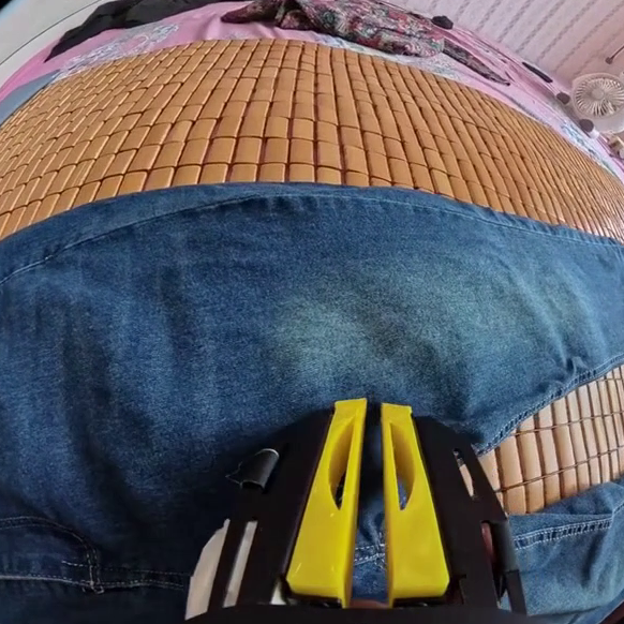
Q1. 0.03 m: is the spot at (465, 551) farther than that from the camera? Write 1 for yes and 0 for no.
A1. 1

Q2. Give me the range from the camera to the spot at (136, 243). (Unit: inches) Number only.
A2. 7.2

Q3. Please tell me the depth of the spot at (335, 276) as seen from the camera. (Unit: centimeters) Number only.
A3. 18.9

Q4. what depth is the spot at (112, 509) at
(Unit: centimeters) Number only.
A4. 11.0

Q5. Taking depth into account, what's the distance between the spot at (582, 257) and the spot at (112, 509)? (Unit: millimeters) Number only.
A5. 493

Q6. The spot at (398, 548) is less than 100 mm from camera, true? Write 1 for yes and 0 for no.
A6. 1

